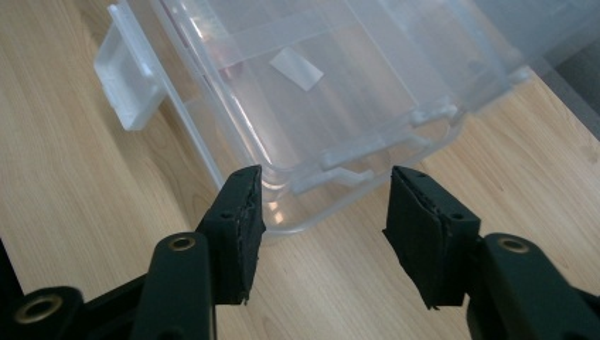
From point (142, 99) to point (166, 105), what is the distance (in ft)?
0.28

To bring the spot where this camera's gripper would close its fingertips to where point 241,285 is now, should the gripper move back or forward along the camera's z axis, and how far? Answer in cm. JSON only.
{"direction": "back", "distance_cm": 3.6}

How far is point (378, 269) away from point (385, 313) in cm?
3.6

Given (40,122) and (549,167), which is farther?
(549,167)

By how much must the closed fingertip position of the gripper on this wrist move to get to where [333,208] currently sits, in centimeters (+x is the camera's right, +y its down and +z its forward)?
(2.3, 2.7, 17.5)

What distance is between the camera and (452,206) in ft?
0.25

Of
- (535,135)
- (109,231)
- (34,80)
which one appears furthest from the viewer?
(535,135)

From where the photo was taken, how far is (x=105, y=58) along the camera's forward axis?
22.6 centimetres

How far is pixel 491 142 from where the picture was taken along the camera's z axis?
35.5 cm

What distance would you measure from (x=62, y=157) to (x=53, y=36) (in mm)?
128

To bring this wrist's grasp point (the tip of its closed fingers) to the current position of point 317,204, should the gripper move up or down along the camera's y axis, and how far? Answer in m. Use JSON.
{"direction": "down", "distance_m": 0.023}

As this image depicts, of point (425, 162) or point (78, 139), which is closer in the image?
point (78, 139)

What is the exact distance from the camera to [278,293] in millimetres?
252

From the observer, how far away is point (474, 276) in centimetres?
7.1

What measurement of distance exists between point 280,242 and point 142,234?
113 millimetres

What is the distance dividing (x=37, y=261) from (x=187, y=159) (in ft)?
0.43

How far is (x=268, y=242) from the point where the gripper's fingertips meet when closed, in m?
0.17

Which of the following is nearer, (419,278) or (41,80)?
(419,278)

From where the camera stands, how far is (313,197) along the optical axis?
0.29 m

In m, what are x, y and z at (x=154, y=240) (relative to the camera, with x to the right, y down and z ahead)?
(-0.116, 0.056, 0.247)

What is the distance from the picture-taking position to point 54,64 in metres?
0.28

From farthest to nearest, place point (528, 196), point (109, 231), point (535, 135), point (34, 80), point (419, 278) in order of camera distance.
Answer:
1. point (535, 135)
2. point (528, 196)
3. point (34, 80)
4. point (109, 231)
5. point (419, 278)

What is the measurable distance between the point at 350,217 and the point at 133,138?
209 millimetres

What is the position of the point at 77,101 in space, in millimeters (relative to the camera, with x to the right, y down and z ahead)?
(-198, -62, 273)

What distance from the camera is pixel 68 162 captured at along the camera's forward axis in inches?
10.00

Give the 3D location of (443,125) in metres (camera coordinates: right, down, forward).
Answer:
(0.165, -0.052, 0.348)

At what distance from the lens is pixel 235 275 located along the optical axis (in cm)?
7.5
